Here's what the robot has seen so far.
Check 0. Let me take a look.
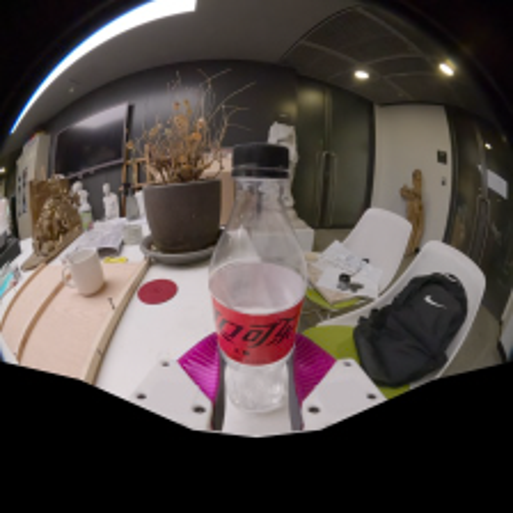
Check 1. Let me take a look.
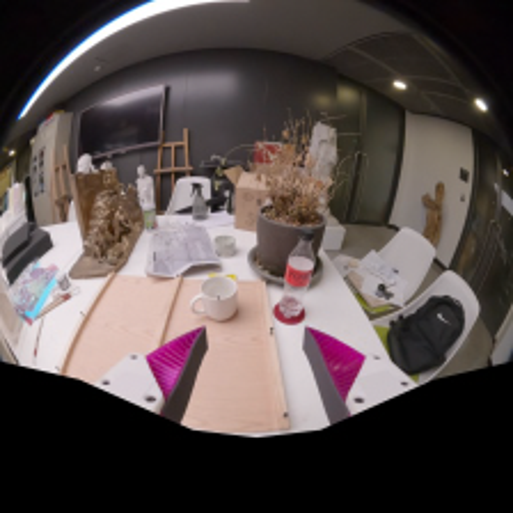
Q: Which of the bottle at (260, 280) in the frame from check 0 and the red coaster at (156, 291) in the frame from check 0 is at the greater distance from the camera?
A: The red coaster
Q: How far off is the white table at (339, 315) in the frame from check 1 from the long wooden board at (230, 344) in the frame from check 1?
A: About 324 mm
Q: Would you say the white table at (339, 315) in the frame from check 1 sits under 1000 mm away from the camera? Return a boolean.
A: True
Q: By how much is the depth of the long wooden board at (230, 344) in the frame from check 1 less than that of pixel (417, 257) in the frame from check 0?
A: 175 mm
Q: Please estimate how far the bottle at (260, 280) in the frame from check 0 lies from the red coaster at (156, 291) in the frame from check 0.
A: About 361 mm
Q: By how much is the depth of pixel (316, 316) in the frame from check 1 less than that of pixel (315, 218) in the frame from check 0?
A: 2730 mm
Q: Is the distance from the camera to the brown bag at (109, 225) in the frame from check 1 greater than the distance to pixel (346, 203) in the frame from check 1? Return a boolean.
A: False
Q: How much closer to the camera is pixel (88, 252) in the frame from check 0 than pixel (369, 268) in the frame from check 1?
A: 872 mm
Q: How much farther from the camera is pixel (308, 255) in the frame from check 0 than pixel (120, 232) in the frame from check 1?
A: 470 mm
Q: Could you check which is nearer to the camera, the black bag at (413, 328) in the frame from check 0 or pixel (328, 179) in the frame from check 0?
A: The black bag at (413, 328) in the frame from check 0
